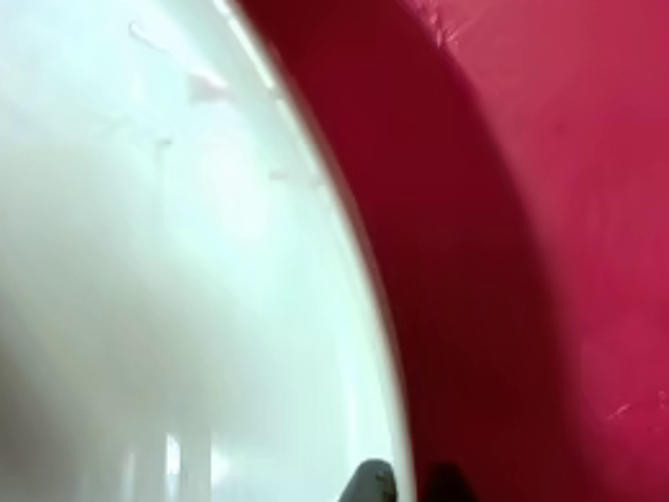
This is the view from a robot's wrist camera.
> What is the depth value of the surface at column 86, row 104, in centimeters? No need to be exact.
Around 11 cm
> Let me know the depth of the surface at column 647, row 168. [centimeters] No need to be exact.
Around 9 cm
> How far from the camera would you say the surface at column 605, row 240 is, in centimeters? No need to be exact.
Around 9 cm
> Estimate the distance that separates the surface at column 389, row 155 and the surface at column 647, row 168. [centimeters] No need to be exact.
Around 3 cm
> Calculate the distance from the surface at column 392, row 310 to the surface at column 647, row 150. [centimeters] No need to be exact.
Around 3 cm
> Does the gap between the lens and the surface at column 647, row 150 exceed 4 cm?
Yes
> Range to the surface at column 636, row 39, in centimeters? No need to be exact.
Around 8 cm
